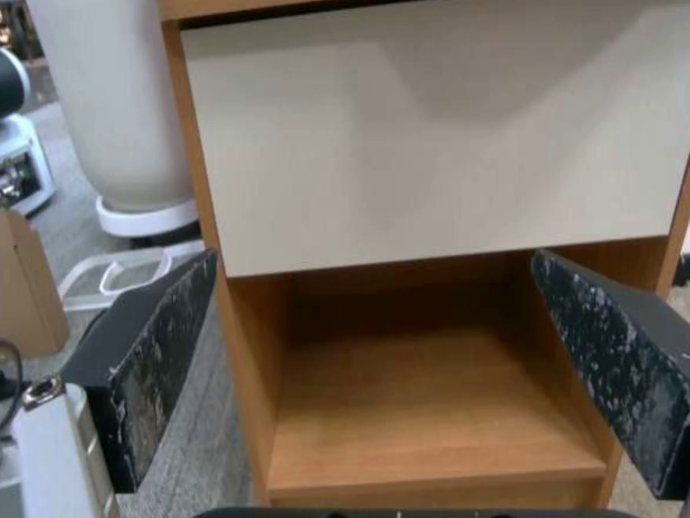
Prompt: Of pixel (673, 354) and pixel (593, 54), is the latter farther from the camera?
(A) Yes
(B) No
Response: (A)

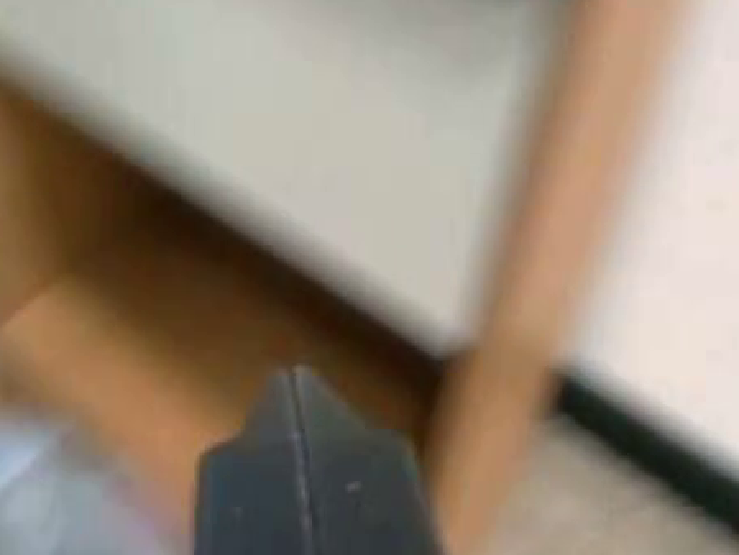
Prompt: Of pixel (350, 181) and pixel (590, 302), is the latter farther from the camera?
(A) No
(B) Yes
Response: (B)

